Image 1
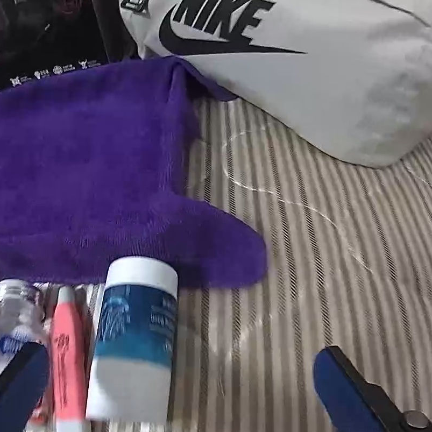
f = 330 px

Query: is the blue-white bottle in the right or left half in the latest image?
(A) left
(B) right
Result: A
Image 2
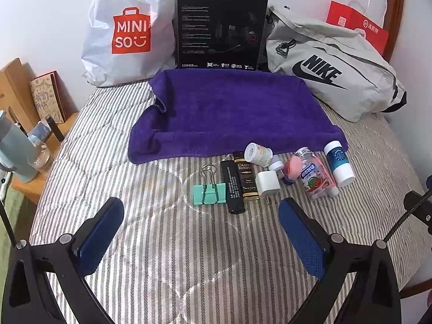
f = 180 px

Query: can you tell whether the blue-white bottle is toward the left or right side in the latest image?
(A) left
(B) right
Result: B
